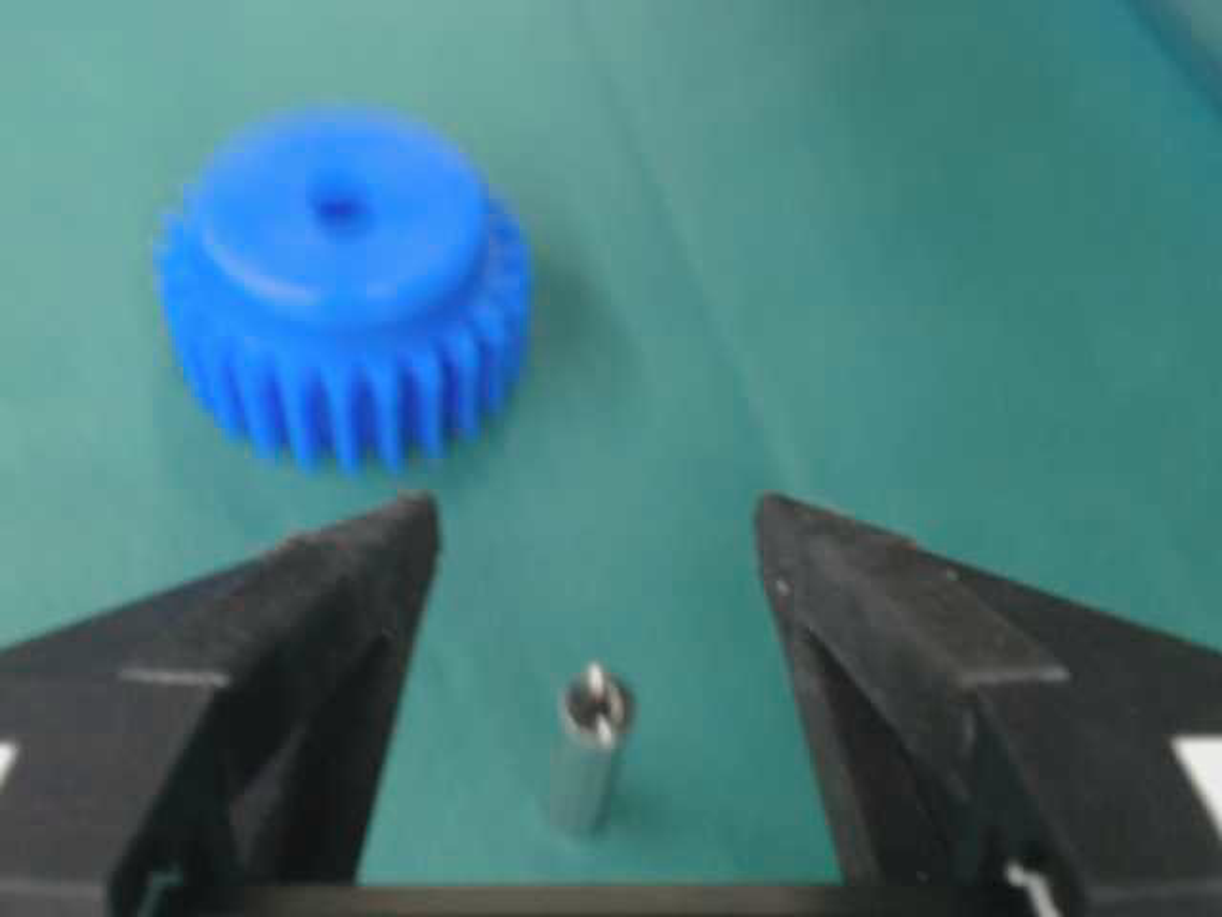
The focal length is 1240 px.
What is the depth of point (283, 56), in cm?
35.7
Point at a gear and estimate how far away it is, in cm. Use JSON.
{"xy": [346, 276], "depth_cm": 24.7}
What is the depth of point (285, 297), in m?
0.243
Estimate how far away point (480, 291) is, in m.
0.266
